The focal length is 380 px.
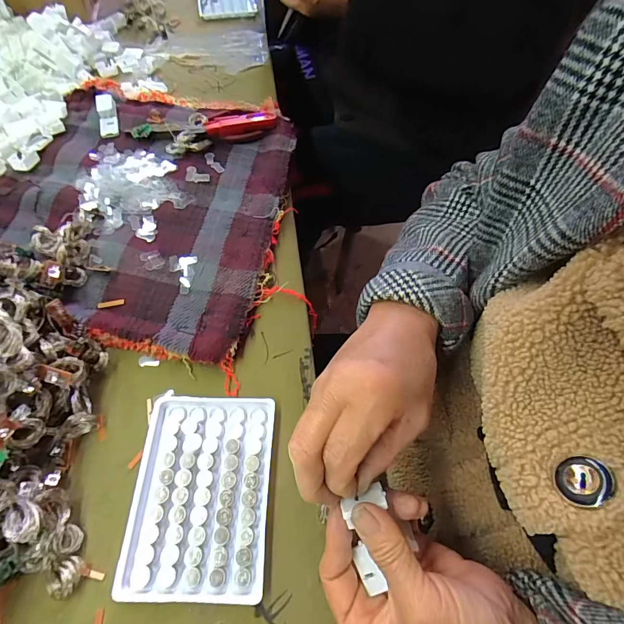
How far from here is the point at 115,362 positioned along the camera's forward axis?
0.322m

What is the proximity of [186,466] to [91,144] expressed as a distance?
1.243 ft

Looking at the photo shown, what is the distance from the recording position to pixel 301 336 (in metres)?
0.336

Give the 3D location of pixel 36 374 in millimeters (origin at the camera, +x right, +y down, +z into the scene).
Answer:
(-191, 43, 262)

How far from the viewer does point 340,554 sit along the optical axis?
0.224 m

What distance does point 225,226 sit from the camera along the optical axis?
0.375m

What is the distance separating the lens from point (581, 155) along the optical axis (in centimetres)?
20.0

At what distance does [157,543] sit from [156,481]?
0.126 feet

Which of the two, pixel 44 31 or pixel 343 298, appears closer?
pixel 44 31

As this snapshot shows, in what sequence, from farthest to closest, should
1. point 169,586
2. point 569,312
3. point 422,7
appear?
point 422,7, point 169,586, point 569,312

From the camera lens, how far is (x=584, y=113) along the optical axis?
0.194 m

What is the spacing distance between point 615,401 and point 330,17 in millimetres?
610

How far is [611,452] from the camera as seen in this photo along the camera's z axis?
172 millimetres

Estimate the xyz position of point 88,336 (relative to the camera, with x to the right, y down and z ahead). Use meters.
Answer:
(-0.188, 0.021, 0.318)

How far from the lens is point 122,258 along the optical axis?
0.350 metres

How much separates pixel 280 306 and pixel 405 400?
169 mm

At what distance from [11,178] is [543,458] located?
521mm

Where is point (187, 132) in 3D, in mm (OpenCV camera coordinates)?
(-137, -197, 417)

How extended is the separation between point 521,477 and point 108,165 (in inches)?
18.13

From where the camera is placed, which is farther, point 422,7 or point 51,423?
point 422,7

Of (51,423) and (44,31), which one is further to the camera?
(44,31)

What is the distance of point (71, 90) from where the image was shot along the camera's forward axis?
477 millimetres

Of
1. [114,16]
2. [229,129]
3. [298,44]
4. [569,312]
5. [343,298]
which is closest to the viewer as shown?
[569,312]
